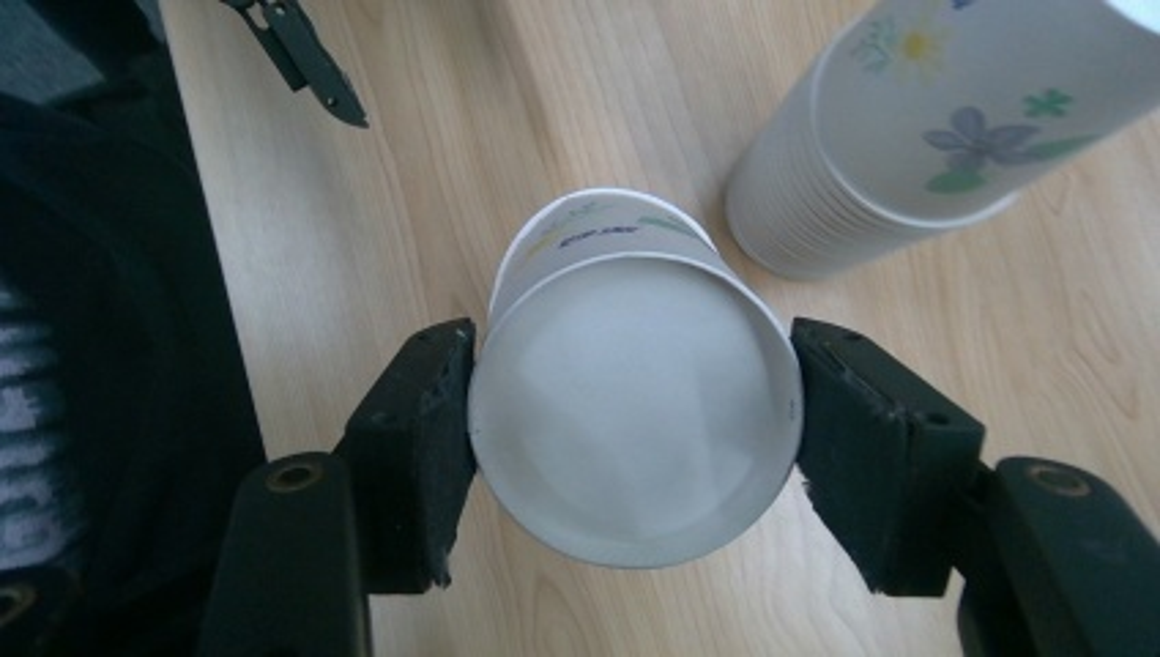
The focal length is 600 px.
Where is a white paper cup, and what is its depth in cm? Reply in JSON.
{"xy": [633, 417], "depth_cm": 9.0}
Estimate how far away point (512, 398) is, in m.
0.089
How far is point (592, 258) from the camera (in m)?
0.084
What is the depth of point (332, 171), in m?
0.277
